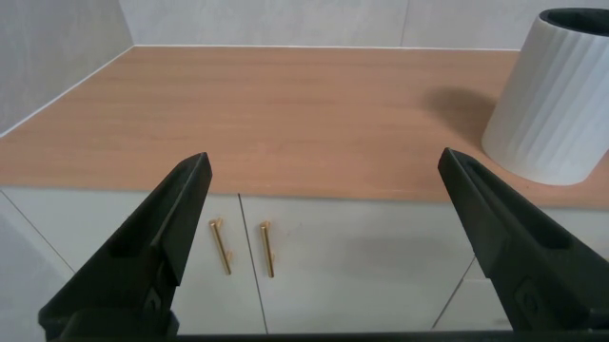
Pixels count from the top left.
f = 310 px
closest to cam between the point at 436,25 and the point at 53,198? the point at 53,198
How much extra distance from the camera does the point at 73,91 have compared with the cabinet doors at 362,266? approximately 90 mm
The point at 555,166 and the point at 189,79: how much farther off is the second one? approximately 299 mm
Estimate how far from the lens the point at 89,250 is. approximately 590 mm
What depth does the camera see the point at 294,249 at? approximately 556 mm
